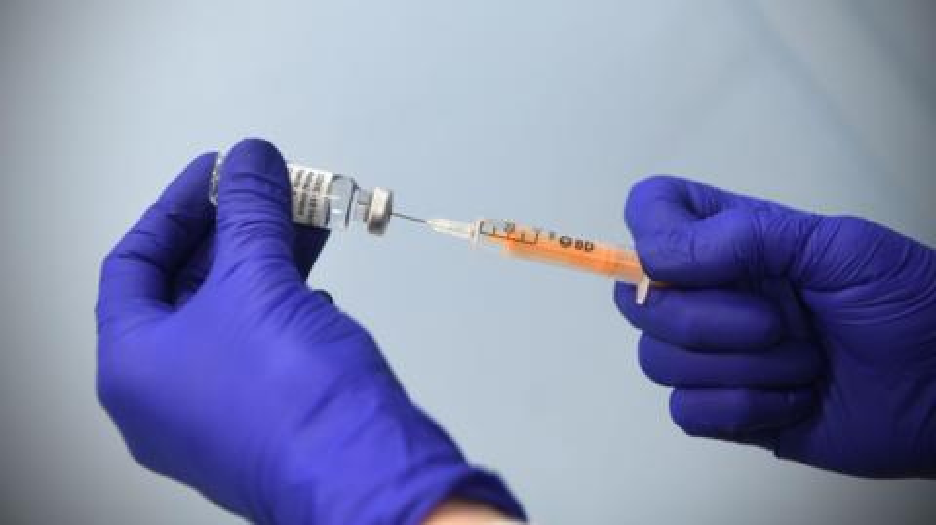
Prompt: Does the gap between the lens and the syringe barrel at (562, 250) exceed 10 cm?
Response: yes

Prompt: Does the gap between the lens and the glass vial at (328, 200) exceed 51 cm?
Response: no

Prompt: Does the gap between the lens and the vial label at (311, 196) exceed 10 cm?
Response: yes

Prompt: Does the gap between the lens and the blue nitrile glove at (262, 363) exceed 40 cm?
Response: no

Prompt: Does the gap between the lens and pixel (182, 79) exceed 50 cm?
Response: no

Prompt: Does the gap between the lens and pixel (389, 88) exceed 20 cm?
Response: yes

